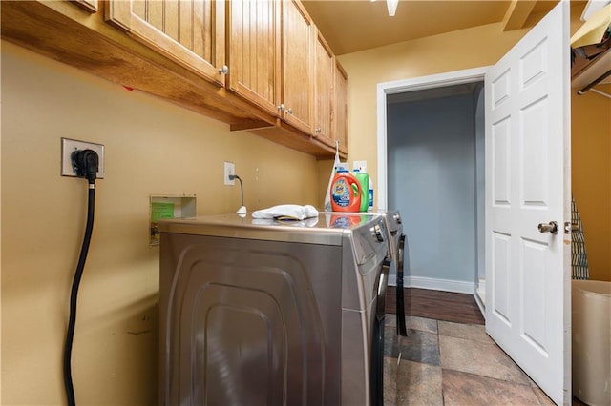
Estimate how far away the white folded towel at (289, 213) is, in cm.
95.4
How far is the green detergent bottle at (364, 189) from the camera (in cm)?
164.4
